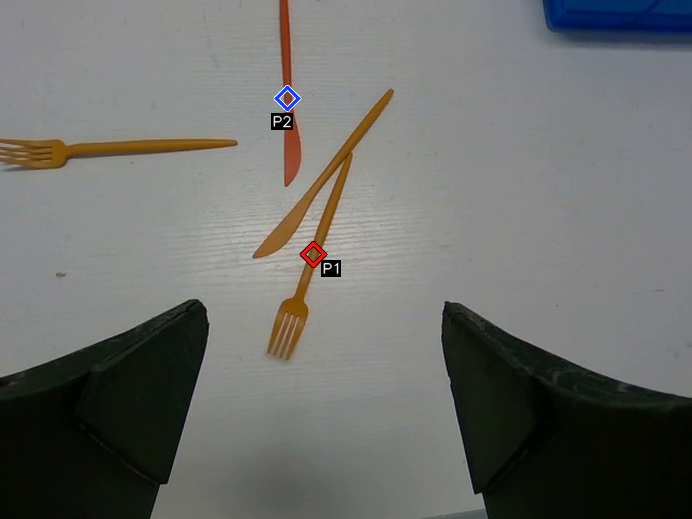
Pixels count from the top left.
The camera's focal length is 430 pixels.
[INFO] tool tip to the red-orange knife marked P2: 10.5 inches
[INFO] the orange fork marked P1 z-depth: 13.4 inches
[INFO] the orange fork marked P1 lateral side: left
